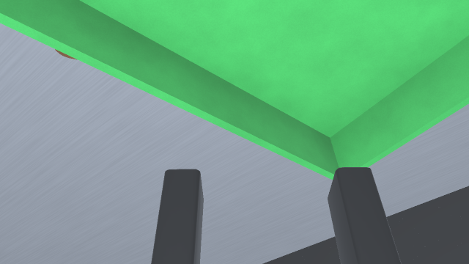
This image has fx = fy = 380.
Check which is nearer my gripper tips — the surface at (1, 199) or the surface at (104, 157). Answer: The surface at (104, 157).
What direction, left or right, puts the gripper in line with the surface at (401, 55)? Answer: Right.
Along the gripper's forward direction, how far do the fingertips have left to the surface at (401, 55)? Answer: Around 170 millimetres.
